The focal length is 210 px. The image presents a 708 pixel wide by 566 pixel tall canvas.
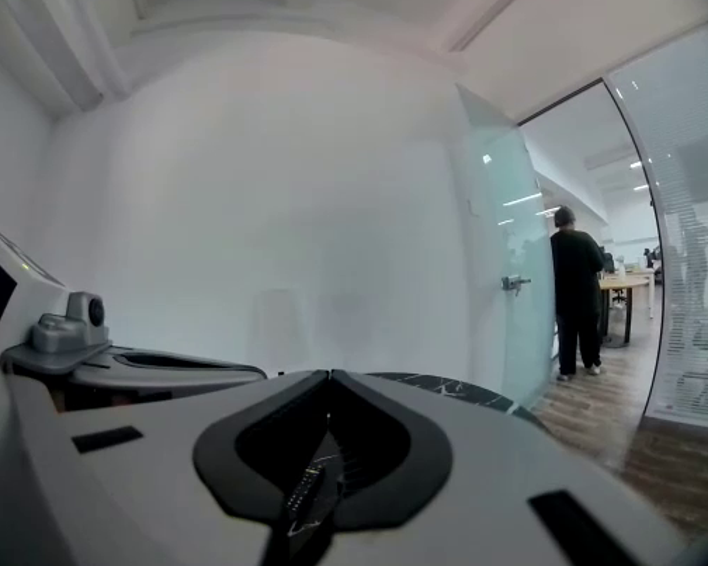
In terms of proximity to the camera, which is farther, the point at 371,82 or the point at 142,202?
the point at 371,82

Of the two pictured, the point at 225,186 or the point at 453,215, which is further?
the point at 453,215

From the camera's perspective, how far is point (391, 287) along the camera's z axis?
35.79 inches

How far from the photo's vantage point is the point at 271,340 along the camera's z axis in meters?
0.429

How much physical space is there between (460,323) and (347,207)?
80.9 centimetres

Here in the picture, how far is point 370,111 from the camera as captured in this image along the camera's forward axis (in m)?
0.889

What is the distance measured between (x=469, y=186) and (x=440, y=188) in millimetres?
256

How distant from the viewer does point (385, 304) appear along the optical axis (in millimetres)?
897

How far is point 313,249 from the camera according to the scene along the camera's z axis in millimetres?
787

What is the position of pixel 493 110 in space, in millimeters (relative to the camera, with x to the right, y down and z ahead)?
(1189, -1386, 1279)

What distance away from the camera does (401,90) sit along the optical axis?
3.182 feet

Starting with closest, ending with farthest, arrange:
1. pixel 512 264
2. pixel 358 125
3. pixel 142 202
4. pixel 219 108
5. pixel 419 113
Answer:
pixel 142 202, pixel 219 108, pixel 358 125, pixel 419 113, pixel 512 264

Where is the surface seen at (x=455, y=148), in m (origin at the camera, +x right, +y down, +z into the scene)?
(0.633, -0.802, 1.093)

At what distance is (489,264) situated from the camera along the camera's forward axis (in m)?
1.142

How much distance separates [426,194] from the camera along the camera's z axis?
1.001m

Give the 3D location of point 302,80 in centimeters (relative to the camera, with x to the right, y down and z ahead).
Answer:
(-22.9, -98.2, 75.9)

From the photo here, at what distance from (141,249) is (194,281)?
0.250 m

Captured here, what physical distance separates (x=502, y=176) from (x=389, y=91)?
0.927m

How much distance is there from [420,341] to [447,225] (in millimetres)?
601

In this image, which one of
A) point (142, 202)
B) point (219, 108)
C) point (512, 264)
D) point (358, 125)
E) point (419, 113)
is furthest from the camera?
point (512, 264)

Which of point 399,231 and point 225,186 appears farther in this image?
point 399,231

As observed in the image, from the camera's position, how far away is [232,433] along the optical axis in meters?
0.047

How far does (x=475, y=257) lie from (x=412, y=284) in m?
0.468
